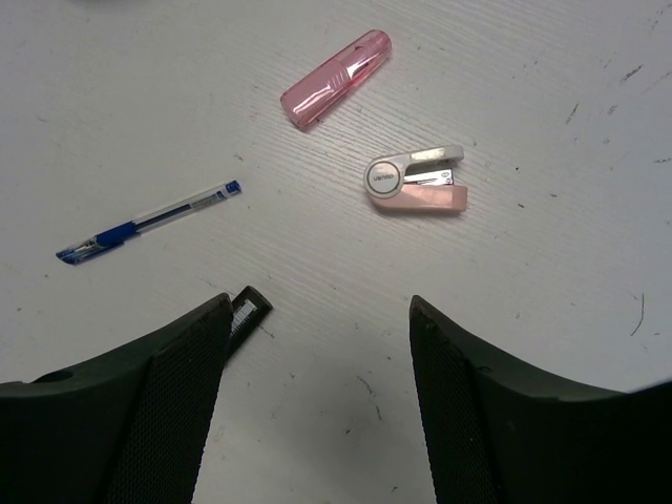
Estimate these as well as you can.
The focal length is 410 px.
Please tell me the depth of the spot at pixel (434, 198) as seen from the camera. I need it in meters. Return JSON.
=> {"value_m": 0.260}
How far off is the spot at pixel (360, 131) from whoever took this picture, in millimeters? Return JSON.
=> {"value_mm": 286}
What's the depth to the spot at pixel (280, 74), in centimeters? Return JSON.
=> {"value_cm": 29.1}
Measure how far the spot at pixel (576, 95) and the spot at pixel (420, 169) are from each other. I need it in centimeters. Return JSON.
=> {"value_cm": 11.7}
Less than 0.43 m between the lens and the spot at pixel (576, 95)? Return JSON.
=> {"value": true}
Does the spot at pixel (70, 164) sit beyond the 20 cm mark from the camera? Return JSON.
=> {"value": true}
